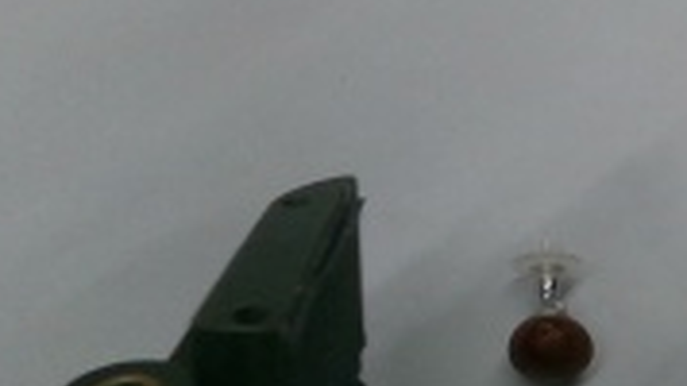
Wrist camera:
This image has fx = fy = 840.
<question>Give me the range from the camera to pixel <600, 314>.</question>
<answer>12 centimetres</answer>
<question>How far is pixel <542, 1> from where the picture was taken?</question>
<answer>15 centimetres</answer>
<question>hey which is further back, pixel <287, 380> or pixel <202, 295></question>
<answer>pixel <202, 295></answer>
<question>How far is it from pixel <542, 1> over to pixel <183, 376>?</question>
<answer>10 centimetres</answer>
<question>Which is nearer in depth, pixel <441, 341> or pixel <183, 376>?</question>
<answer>pixel <183, 376></answer>
